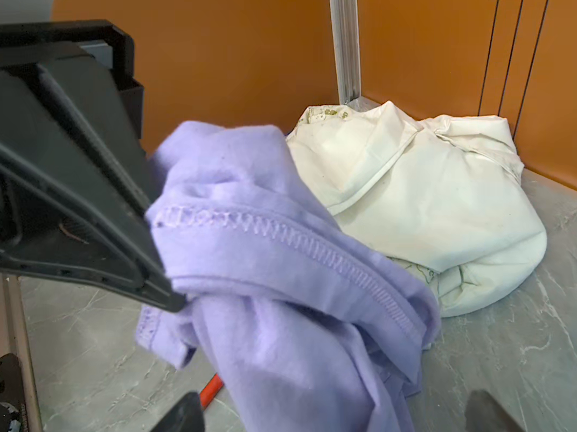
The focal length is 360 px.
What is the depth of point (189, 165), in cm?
11.7
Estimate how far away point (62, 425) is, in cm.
38.6
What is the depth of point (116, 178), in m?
0.11
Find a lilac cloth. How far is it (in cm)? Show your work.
Position in the image: (313, 323)
Edges: (229, 393), (375, 253)
Apparent size = √((375 - 229)² + (393 - 253)²) = 202 px
Physical size ≈ 6.1 cm
Distance from the camera = focal length · physical size / apparent size = 360 · 6.1 / 202 = 10.9 cm
